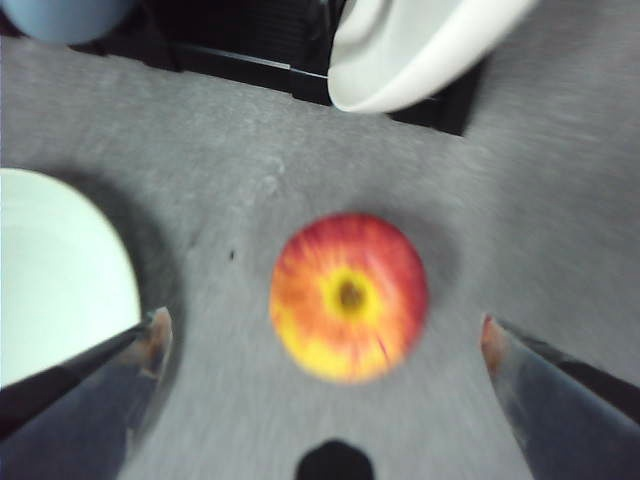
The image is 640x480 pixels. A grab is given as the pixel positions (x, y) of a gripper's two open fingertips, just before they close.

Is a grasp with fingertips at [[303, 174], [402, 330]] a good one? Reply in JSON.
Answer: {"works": false, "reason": "finger_hits_object"}

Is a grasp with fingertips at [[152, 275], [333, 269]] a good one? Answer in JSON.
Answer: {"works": false, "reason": "finger_hits_object"}

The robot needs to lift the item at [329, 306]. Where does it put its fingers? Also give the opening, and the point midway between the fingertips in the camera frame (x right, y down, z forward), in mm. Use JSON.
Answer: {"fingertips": [[266, 349], [434, 245]], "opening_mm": 89, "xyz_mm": [10, 27, 204]}

